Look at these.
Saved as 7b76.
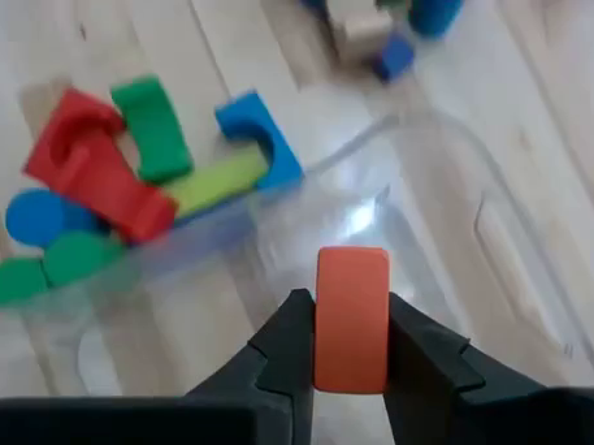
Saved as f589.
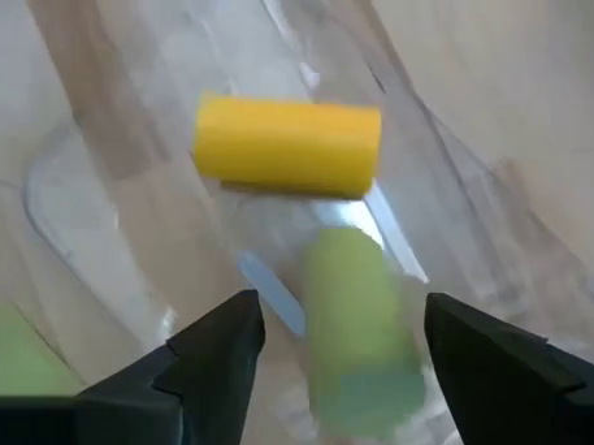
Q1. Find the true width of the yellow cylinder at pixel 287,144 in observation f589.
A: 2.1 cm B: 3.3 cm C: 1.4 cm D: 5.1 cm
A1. B

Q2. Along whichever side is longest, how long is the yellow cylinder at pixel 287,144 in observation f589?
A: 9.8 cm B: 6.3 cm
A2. B

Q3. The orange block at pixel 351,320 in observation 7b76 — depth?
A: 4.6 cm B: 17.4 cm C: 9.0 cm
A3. C

